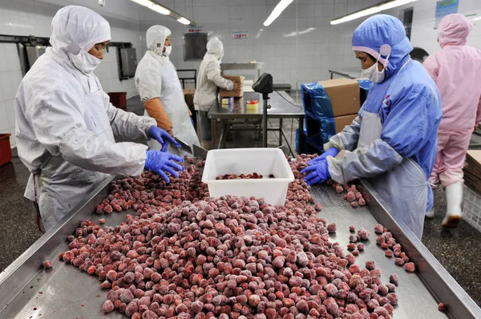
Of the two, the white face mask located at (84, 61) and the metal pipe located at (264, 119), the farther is the metal pipe.
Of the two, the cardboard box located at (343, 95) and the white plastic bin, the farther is the cardboard box.
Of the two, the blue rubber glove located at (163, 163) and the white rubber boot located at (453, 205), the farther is the white rubber boot.
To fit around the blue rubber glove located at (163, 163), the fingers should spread 0.11 m.
